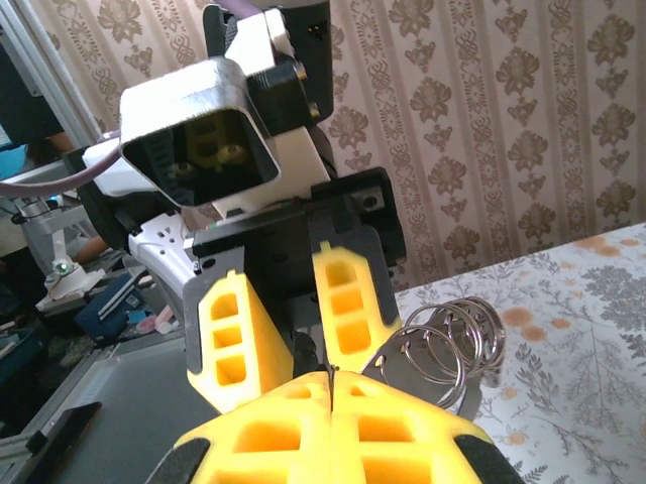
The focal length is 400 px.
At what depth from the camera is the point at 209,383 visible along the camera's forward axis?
131 millimetres

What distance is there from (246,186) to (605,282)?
600mm

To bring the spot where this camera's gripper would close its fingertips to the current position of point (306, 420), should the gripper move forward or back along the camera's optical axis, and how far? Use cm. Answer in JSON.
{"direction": "back", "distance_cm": 2.4}

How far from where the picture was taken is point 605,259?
600mm

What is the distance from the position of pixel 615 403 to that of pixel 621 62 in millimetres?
528

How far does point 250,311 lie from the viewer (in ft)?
0.47

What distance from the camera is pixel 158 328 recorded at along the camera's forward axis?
85.2cm

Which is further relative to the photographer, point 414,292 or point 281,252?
point 414,292

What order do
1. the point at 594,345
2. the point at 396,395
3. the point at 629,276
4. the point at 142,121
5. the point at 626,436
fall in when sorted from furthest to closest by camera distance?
the point at 629,276 > the point at 594,345 > the point at 626,436 > the point at 142,121 > the point at 396,395

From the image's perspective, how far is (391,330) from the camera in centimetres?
12.9

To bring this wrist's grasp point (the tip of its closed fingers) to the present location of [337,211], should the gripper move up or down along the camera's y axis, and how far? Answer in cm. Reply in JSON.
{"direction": "up", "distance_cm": 4.8}

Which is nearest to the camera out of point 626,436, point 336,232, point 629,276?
point 336,232

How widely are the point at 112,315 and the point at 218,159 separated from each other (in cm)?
94.0

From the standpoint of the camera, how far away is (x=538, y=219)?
2.388ft

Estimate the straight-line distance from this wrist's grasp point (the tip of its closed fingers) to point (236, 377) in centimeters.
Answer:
5.7

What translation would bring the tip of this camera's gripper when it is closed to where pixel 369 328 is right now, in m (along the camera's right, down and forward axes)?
(0.013, -0.007, 0.038)

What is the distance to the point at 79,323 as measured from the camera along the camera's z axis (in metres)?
0.89

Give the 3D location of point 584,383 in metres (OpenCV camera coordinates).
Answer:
(0.287, 0.157, 0.431)

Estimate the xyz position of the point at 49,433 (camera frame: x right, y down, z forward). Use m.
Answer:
(-0.467, 0.324, 0.660)

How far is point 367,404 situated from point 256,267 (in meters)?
0.11

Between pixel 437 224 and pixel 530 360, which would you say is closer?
pixel 530 360

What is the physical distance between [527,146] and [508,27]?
0.634ft

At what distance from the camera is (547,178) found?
0.70 m

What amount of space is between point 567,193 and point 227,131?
75.2 centimetres

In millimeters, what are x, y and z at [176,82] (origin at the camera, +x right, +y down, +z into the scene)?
(-46, -49, 120)

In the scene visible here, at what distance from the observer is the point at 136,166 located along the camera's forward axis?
12.3 centimetres

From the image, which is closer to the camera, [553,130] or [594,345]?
[594,345]
